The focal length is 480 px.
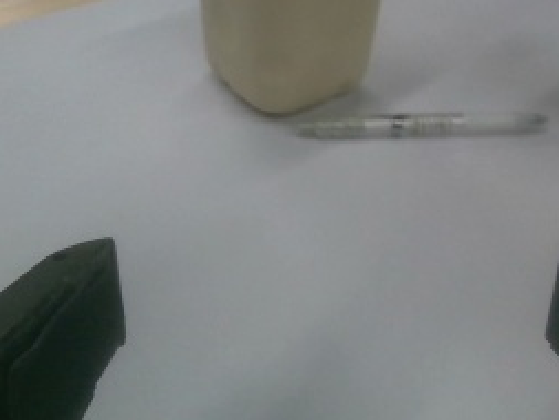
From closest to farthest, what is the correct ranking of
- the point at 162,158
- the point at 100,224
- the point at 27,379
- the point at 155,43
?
the point at 27,379 < the point at 100,224 < the point at 162,158 < the point at 155,43

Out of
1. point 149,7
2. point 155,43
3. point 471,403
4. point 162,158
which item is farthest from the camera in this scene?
point 149,7

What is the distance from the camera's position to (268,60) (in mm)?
246

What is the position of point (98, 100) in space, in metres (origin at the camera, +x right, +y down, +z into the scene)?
(-0.106, -0.064, 0.284)

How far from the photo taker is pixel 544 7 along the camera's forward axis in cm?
40.3

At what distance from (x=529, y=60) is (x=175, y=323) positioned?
305 millimetres

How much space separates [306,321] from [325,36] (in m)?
0.146

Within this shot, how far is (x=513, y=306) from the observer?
193 millimetres

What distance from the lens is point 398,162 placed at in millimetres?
254

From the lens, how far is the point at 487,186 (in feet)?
0.796

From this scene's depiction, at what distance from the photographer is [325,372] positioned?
0.560 ft

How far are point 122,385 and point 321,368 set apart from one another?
7.0 centimetres

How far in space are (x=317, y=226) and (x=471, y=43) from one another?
0.223 meters

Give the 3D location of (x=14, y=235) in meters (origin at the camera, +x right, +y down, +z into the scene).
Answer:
(-0.116, 0.011, 0.210)

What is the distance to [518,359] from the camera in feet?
0.578

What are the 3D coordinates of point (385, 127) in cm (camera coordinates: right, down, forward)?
(5.8, -4.5, 26.4)

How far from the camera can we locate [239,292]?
193 millimetres

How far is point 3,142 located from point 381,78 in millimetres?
225

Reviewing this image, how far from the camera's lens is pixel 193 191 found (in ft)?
0.766

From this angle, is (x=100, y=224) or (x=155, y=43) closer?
(x=100, y=224)

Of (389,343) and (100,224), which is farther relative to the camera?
(100,224)

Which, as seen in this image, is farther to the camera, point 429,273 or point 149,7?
point 149,7

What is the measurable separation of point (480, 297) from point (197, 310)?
115 mm
